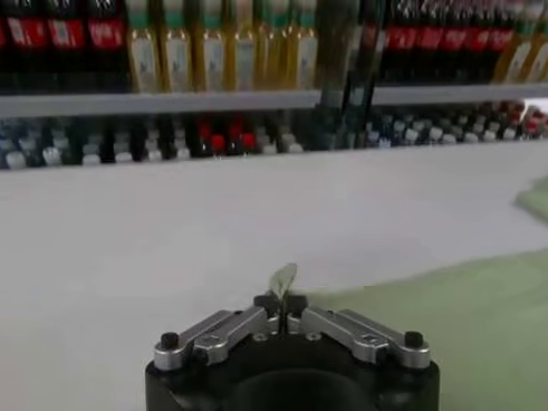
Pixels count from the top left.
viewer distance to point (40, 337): 8.2 inches
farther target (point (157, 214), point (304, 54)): point (304, 54)
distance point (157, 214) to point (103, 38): 22.5 inches
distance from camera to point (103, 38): 28.1 inches
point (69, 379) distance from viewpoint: 7.5 inches
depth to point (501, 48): 39.2 inches
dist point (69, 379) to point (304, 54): 31.8 inches
